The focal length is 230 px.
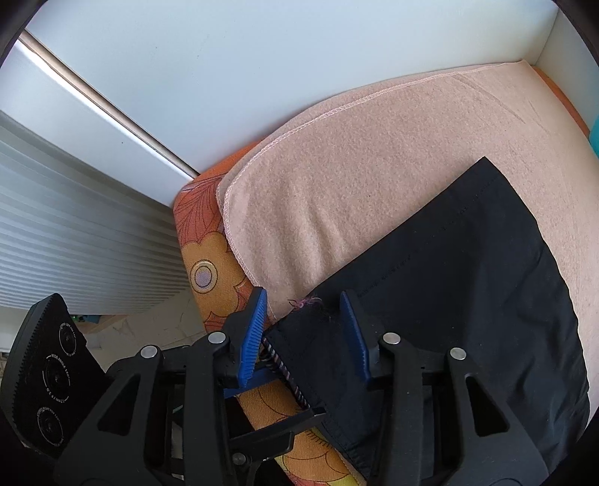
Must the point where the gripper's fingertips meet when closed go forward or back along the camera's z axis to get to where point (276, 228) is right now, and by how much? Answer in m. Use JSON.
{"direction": "forward", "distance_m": 0.056}

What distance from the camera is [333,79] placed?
0.635ft

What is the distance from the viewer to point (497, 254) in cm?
13.3

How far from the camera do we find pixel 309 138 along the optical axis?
0.20m

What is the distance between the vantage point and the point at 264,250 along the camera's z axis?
0.18 metres

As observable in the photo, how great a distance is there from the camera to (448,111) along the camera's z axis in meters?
0.19

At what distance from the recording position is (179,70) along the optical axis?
122 mm

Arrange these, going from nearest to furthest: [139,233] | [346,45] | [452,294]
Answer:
[452,294], [346,45], [139,233]

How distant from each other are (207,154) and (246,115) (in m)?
0.06

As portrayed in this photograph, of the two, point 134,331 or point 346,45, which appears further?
point 134,331

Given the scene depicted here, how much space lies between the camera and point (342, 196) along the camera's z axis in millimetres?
183

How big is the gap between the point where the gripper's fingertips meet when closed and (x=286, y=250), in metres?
0.06

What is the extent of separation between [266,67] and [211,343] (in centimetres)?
20.1

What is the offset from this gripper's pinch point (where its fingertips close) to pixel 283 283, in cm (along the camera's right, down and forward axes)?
(-1.3, -0.1, 4.2)

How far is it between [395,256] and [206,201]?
0.575 ft

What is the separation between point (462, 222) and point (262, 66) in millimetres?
209

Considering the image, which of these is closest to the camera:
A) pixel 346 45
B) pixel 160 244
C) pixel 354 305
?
pixel 354 305

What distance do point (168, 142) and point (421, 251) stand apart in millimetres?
234

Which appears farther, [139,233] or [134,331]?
[134,331]

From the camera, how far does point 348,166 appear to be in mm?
190

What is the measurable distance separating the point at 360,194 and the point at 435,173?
7.4 centimetres

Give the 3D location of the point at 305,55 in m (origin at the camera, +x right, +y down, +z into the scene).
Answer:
(0.005, -0.160, 0.157)

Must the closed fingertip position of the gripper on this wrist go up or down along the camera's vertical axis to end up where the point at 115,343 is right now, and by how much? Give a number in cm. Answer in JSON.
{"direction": "down", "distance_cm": 61.9}

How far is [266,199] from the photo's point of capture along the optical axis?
0.20m

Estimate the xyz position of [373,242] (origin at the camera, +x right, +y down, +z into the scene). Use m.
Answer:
(0.056, 0.005, 0.168)

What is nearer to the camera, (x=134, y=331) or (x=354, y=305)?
(x=354, y=305)

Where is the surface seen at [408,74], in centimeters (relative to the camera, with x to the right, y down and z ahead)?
(13.5, -20.2, 21.2)
